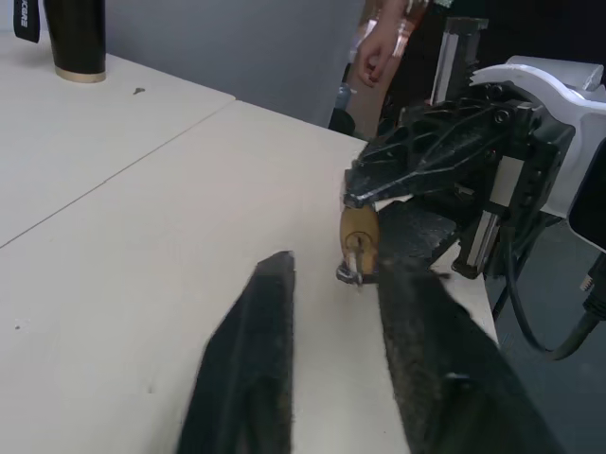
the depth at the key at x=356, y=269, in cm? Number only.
11.0

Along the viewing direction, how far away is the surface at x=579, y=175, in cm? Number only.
14.6

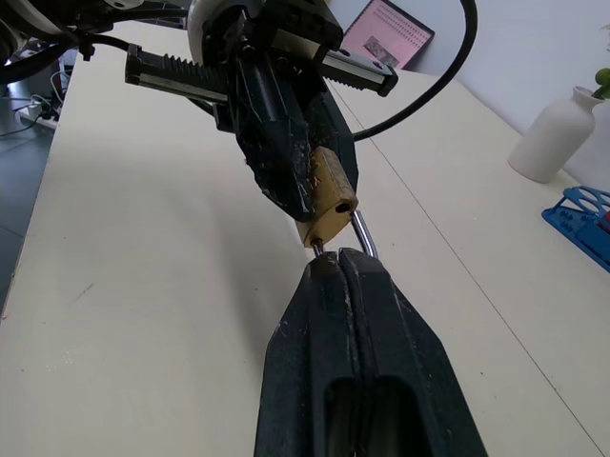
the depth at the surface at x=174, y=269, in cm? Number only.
27.6

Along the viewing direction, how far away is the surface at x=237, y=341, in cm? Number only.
25.2

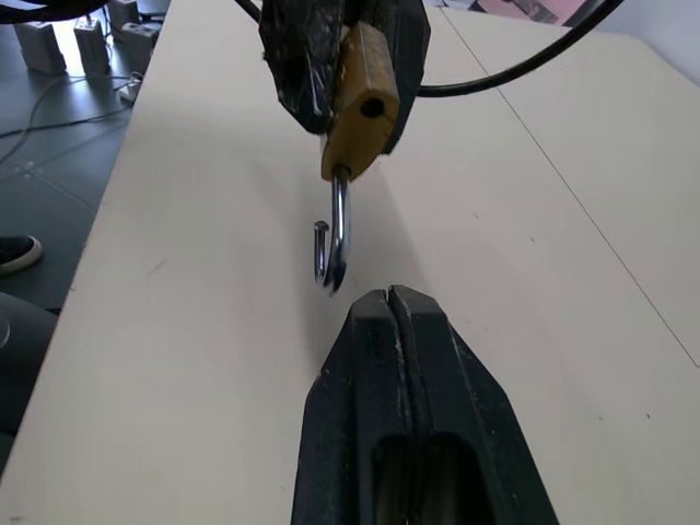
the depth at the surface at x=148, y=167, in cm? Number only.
29.5

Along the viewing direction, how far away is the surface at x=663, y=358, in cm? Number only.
28.2

